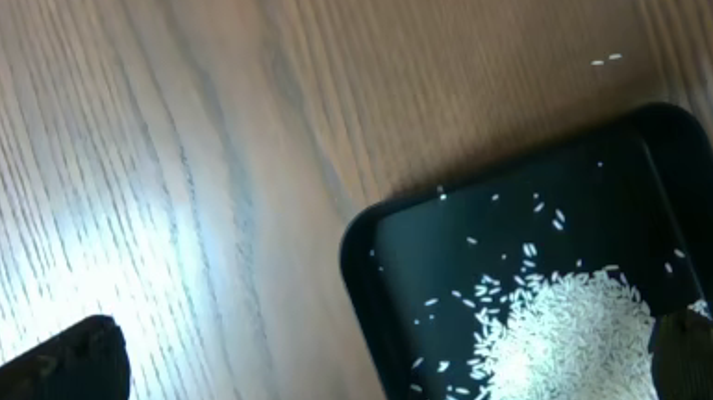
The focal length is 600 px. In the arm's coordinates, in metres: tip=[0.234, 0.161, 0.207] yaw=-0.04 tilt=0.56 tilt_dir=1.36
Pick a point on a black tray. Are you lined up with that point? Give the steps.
Black tray: pixel (630, 178)
Where the gripper would land: (337, 236)
Offset right in the picture ≈ 0.156 m
Offset up in the picture ≈ 0.031 m
Picture right, in the arm's axes = (cos(yaw), sin(yaw)) = (cos(-0.04), sin(-0.04)) = (0.999, -0.040)
Picture up, in the arm's axes = (-sin(yaw), cos(yaw)) = (0.040, 0.999)
Move = offset right × picture right + offset up × picture up = 0.156 × (0.999, -0.040) + 0.031 × (0.040, 0.999) = (0.157, 0.025) m
Goal = tip + move = (0.234, 0.161) + (0.157, 0.025) = (0.391, 0.186) m
Length of the move = √(0.157² + 0.025²) = 0.159 m
Lined up (within 0.02 m)? 0.159 ≥ 0.02, so no
